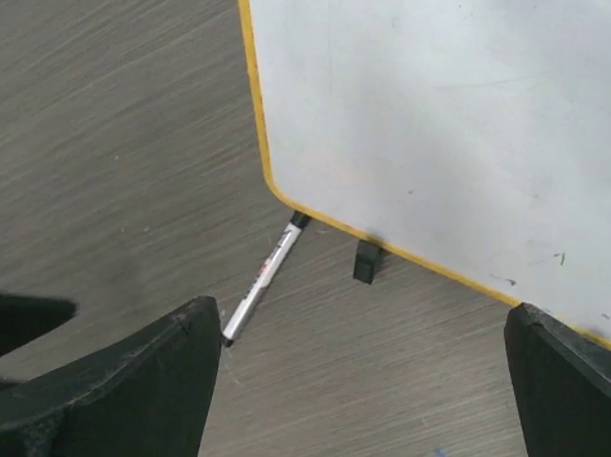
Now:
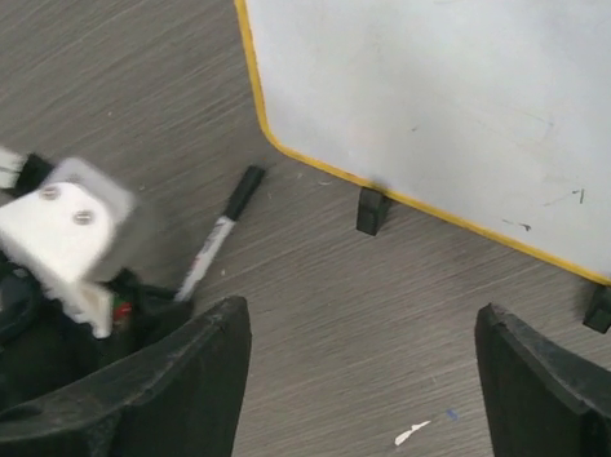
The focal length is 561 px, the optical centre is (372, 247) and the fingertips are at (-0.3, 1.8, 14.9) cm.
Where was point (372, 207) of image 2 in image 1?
[369, 258]
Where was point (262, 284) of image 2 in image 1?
[260, 325]
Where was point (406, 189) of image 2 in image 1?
[401, 242]
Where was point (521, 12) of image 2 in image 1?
[510, 102]
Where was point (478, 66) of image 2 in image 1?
[472, 143]
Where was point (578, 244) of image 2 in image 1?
[559, 299]
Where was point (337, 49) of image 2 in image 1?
[343, 118]
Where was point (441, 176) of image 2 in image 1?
[434, 233]
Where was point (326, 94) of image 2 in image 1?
[329, 155]
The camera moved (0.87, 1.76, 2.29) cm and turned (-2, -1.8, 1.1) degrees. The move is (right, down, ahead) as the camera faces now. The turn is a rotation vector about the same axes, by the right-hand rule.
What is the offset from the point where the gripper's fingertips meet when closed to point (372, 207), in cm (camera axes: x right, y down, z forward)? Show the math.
Same point in image 1: (369, 258)
Lens distortion: small
Corrected for the turn = (369, 258) rotated by (2, 1.8, -1.1) degrees = (387, 238)
Disparity in y = 238 − 207 = 31 px
Pixels from centre = 238 − 247 = -9 px
Depth = (focal length × move down − pixels from centre × move ahead) ÷ disparity = (561 × 1.76 − (-9) × 2.29) ÷ 31 = (987.36 − (-20.61)) ÷ 31 = 1007.97 ÷ 31 = 32.5 cm
Right of the camera = (x − centre x) × depth ÷ focal length = (372 − 372) × 32.5 ÷ 561 = 0.0 cm
Down from the camera = (y − centre y) × depth ÷ focal length = (207 − 247) × 32.5 ÷ 561 = -2.3 cm
Offset = (right, down, depth) − fingertips = (0.0, -2.3, 32.5) − (-0.3, 1.8, 14.9) = (0.3, -4.1, 17.6) cm
Between the fingers? no
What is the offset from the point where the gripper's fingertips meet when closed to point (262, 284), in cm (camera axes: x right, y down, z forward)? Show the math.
Same point in image 1: (260, 325)
Lens distortion: small
Corrected for the turn = (260, 325) rotated by (2, 1.8, -1.1) degrees = (280, 307)
Disparity in y = 307 − 284 = 23 px
Pixels from centre = 307 − 247 = 60 px
Depth = (focal length × move down − pixels from centre × move ahead) ÷ disparity = (561 × 1.76 − 60 × 2.29) ÷ 23 = (987.36 − 137.4) ÷ 23 = 849.96 ÷ 23 = 37.0 cm
Right of the camera = (x − centre x) × depth ÷ focal length = (262 − 372) × 37.0 ÷ 561 = -7.3 cm
Down from the camera = (y − centre y) × depth ÷ focal length = (284 − 247) × 37.0 ÷ 561 = 2.4 cm
Offset = (right, down, depth) − fingertips = (-7.3, 2.4, 37.0) − (-0.3, 1.8, 14.9) = (-7.0, 0.6, 22.1) cm
Between the fingers? no
